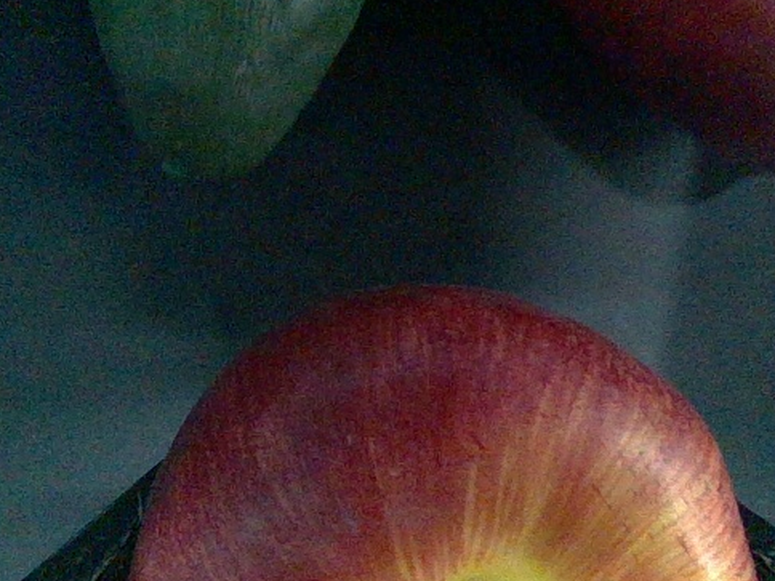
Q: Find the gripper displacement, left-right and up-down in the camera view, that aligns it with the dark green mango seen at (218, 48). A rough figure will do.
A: left: 34 millimetres; up: 59 millimetres
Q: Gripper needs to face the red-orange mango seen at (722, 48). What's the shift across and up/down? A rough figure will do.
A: right: 52 millimetres; up: 59 millimetres
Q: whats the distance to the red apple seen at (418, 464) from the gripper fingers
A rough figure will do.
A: ~40 millimetres
